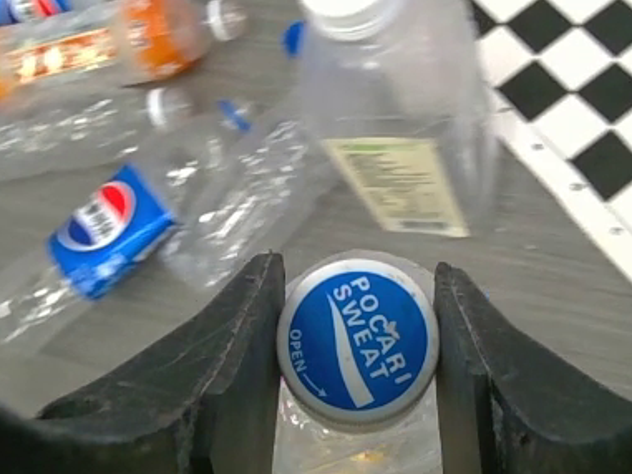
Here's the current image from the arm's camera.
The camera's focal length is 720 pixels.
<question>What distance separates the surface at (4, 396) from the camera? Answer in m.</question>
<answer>It's 0.525 metres away.</answer>
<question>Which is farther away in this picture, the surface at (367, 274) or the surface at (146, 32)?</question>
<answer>The surface at (146, 32), by depth.</answer>
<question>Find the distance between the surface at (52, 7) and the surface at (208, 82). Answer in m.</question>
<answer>They're about 0.136 metres apart.</answer>
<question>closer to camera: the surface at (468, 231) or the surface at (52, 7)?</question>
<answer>It's the surface at (468, 231).</answer>
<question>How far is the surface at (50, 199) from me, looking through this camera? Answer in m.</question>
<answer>Somewhere near 0.565 metres.</answer>
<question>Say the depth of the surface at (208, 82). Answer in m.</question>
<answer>0.555 metres, roughly.</answer>
